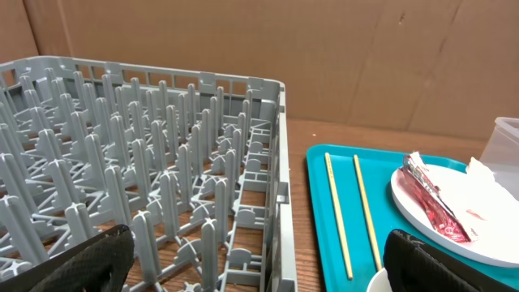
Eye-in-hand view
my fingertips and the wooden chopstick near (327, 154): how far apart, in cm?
38.7 cm

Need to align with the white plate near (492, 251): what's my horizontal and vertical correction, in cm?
right by 27.6 cm, then down by 17.5 cm

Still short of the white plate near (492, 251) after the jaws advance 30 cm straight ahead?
no

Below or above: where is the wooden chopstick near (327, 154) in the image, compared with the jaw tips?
above

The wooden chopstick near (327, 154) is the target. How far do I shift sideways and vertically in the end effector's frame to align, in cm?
right by 11.7 cm, then down by 14.4 cm

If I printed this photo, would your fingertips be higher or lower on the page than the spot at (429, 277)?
higher

